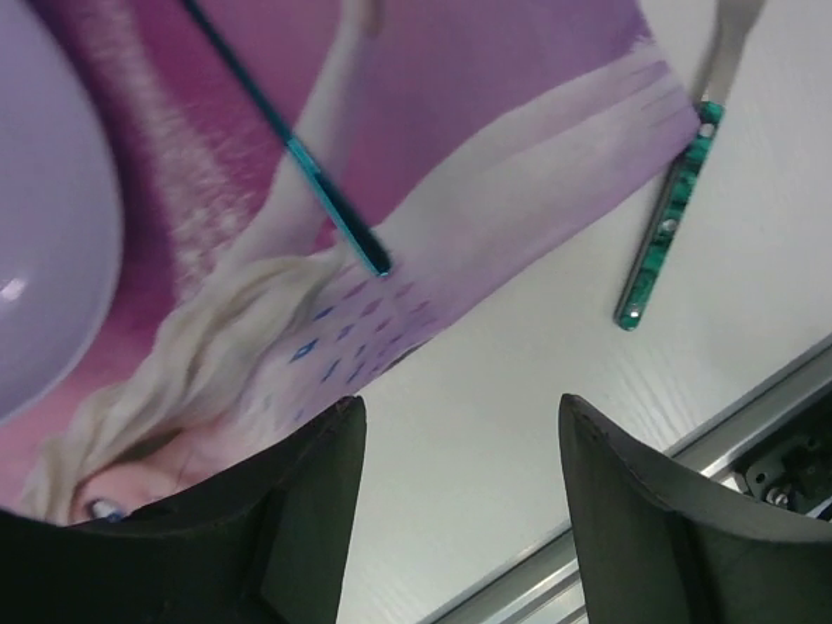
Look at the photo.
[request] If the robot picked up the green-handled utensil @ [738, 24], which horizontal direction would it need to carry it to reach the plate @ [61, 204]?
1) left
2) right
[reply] 1
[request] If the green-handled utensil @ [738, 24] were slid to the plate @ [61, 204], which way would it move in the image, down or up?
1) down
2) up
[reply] 1
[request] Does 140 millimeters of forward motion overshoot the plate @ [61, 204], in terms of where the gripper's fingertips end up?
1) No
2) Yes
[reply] 2
